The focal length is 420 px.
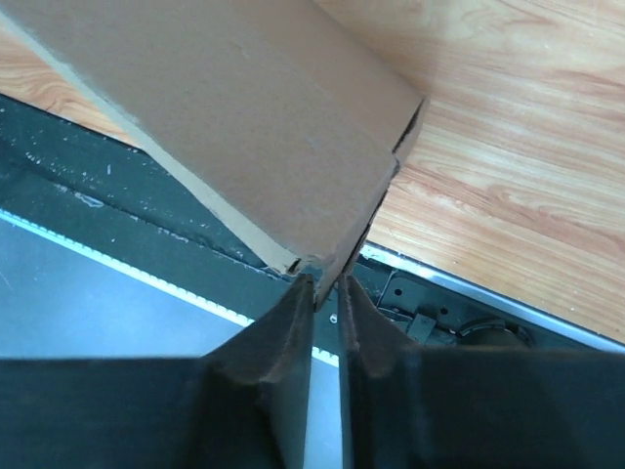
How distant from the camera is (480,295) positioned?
0.34 metres

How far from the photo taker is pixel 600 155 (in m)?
0.28

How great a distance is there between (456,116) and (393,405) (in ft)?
0.96

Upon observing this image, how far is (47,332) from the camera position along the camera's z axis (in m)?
0.49

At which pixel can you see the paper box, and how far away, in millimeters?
(238, 117), 155 millimeters

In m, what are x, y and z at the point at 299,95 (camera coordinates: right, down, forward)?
(-0.005, -0.055, 0.165)

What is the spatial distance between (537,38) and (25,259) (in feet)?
1.70

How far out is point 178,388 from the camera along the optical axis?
33mm

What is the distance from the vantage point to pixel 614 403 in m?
0.03

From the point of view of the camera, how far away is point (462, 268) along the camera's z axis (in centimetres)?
33.2

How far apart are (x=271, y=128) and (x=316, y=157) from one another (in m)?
0.02

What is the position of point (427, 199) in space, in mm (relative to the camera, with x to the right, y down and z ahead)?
(89, -27, 321)

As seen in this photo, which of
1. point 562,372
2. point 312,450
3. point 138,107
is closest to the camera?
point 562,372

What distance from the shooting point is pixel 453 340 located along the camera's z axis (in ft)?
1.13

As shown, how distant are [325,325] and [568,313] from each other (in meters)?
0.20

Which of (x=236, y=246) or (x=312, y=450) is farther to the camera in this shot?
(x=312, y=450)

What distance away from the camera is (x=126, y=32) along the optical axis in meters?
0.16

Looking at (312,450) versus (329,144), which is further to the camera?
(312,450)
